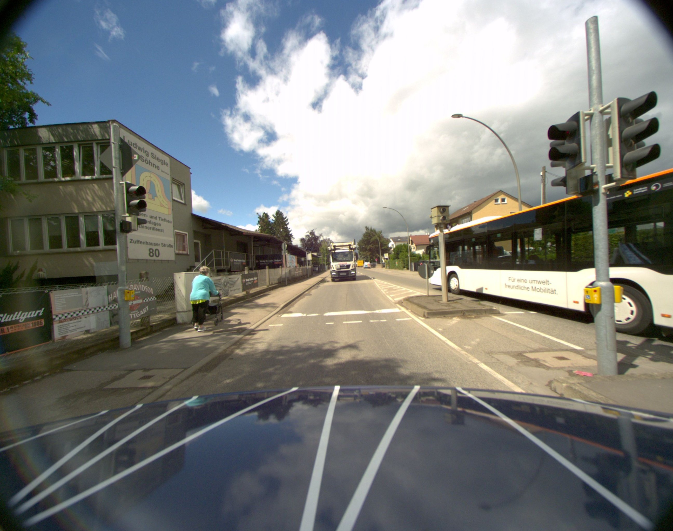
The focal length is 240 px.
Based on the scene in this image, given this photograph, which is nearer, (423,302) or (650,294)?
(650,294)

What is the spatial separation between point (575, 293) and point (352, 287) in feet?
40.1

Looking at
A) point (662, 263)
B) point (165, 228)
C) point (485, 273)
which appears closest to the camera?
point (662, 263)

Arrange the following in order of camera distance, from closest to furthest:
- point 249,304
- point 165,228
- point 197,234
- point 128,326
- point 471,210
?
point 128,326 < point 249,304 < point 165,228 < point 197,234 < point 471,210

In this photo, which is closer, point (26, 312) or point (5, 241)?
point (26, 312)

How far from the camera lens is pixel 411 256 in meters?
40.0

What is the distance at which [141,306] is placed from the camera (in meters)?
5.32

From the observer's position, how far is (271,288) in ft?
49.1

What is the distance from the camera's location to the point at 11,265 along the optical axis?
10816mm

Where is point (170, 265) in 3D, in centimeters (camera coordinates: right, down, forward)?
(-956, -16, 1353)

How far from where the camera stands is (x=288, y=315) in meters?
8.18

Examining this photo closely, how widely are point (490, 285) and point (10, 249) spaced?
67.0ft

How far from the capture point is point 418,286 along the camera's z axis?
15.1 meters

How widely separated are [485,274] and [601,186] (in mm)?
5938

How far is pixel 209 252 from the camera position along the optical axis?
17856 millimetres

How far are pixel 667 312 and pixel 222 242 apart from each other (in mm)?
21659

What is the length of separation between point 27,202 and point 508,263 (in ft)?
69.2

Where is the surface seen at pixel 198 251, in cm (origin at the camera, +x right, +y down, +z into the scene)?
(-1013, -124, 1719)

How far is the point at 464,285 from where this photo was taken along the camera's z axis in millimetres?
9593

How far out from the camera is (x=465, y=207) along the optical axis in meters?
48.5

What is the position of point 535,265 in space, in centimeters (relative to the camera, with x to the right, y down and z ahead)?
(515, -8, 617)

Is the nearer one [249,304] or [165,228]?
[249,304]

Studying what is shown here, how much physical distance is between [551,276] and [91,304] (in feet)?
32.0
